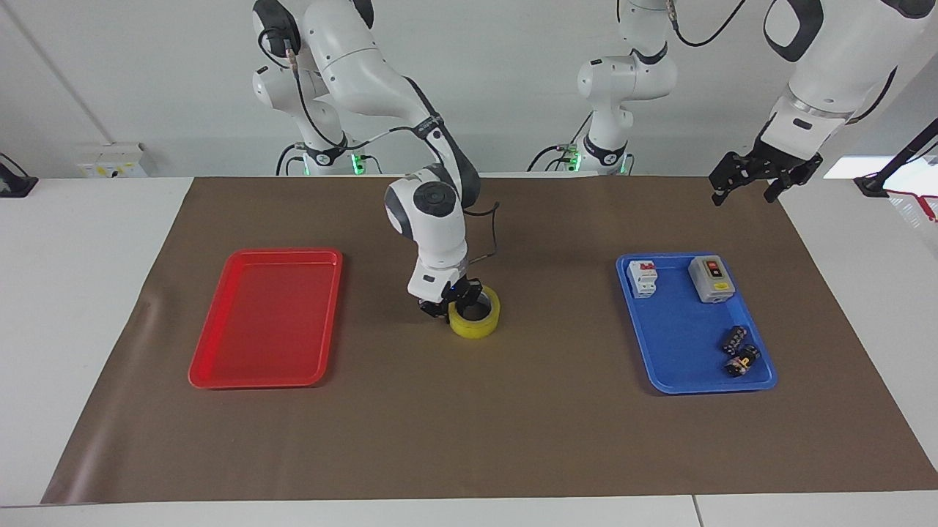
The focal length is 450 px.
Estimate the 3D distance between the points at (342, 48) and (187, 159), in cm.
157.3
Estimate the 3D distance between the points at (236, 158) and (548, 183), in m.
1.431
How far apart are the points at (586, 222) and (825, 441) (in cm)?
65.7
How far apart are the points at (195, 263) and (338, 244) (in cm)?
33.1
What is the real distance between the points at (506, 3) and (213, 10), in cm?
94.5
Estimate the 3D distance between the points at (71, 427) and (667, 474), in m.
1.096
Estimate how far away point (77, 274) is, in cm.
103.1
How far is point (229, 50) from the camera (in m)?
1.558
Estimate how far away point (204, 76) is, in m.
1.628
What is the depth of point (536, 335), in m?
0.967
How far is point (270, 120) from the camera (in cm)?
180.0
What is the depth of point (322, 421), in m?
0.855
